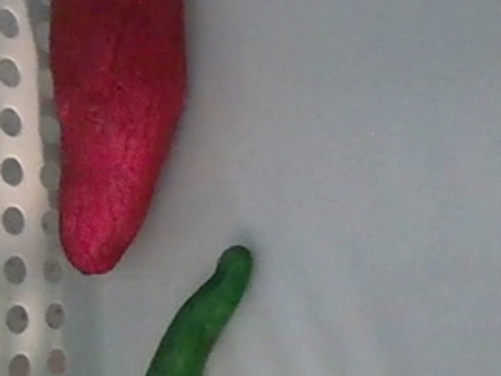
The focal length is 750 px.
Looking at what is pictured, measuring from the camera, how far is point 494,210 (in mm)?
200

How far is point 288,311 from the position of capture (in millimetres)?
227

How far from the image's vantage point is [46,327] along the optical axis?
239 mm

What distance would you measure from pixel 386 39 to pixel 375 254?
2.43 inches

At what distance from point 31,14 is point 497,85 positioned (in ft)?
0.470

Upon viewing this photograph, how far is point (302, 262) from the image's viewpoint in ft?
0.742

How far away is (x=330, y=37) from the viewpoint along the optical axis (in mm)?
228

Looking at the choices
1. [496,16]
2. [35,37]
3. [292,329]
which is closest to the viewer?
[496,16]

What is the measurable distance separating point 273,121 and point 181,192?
0.039 m

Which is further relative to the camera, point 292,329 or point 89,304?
point 89,304

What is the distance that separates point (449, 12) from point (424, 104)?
26mm

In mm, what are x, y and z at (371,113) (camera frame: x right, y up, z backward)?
(35, 21, -220)

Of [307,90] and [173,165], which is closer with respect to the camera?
[307,90]

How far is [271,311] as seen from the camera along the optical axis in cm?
22.9

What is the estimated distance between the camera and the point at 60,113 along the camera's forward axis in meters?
0.235

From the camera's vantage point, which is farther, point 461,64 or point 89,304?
point 89,304

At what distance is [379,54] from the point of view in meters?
0.220

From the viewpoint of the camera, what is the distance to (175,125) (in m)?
0.238

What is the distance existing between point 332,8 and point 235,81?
3.8 cm

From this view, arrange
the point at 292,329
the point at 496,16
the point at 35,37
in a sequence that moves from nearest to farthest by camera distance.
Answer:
the point at 496,16 → the point at 292,329 → the point at 35,37

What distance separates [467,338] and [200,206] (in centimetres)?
9.4

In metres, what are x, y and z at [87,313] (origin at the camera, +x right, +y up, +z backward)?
(-0.054, -0.042, -0.256)

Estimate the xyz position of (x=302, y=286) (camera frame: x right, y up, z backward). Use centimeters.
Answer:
(1.6, -3.0, -22.5)
